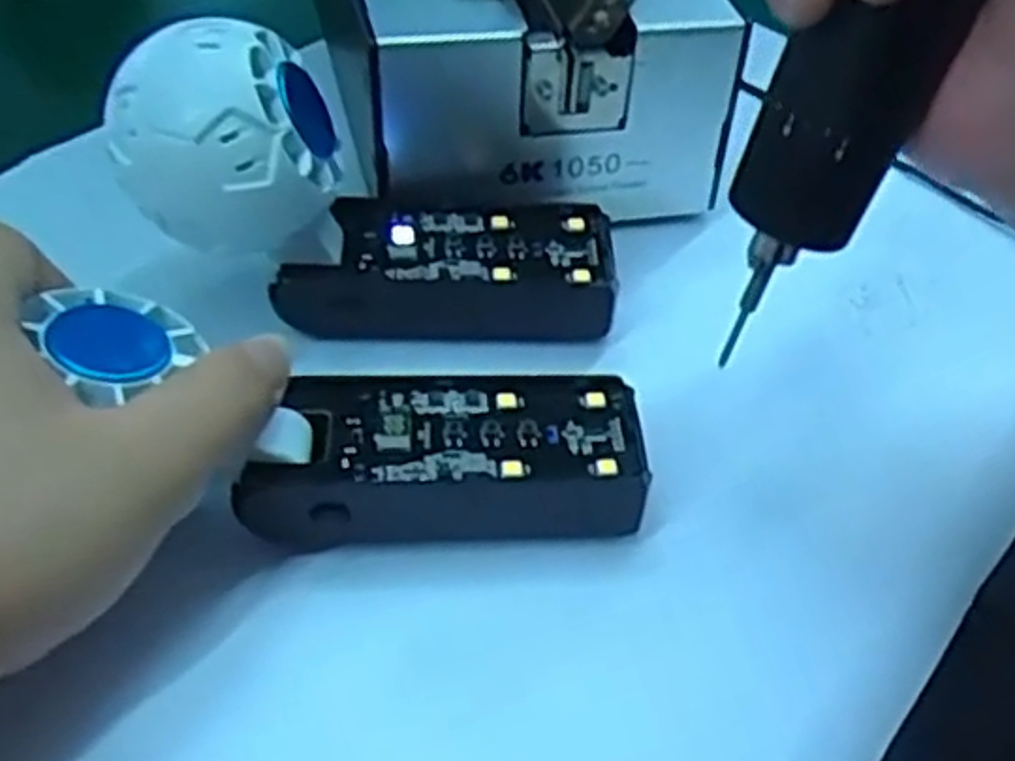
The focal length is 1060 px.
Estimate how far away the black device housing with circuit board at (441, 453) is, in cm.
29.4
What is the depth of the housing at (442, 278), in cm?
35.4
